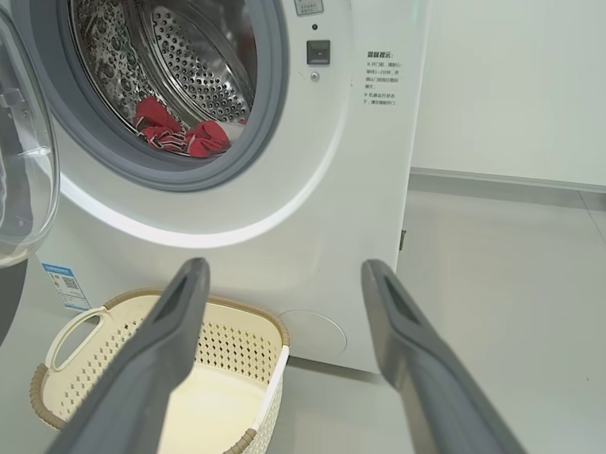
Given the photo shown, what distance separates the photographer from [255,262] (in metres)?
0.493

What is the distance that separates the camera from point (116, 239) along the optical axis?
1.747ft

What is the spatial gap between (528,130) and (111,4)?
2.896 ft

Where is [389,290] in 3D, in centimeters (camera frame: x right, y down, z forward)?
(2.0, 1.5, 9.3)

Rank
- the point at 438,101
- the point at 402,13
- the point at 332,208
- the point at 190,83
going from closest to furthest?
the point at 402,13 → the point at 332,208 → the point at 190,83 → the point at 438,101

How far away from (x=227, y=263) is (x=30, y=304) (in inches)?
19.78

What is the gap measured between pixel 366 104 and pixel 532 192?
0.865 meters

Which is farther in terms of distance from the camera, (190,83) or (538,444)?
(190,83)

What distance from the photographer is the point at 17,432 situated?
50.7 cm

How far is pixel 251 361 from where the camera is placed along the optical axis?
0.562 metres

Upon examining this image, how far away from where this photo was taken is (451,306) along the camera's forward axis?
718 mm

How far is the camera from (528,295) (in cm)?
74.0

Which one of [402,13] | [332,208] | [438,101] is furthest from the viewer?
[438,101]

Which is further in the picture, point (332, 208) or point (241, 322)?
point (241, 322)

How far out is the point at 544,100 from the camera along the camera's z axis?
0.863 metres

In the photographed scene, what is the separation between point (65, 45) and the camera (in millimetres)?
458

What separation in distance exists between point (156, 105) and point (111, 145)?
0.389 feet

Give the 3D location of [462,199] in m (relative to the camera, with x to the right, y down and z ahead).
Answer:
(0.401, -0.069, 1.028)

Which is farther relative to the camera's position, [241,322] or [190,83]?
[190,83]

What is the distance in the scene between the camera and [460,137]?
952 millimetres

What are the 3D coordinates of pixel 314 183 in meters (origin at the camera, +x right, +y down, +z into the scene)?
(0.012, -0.045, 0.413)

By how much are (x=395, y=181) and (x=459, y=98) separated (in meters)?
0.621

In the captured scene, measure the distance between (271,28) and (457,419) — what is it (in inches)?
14.11
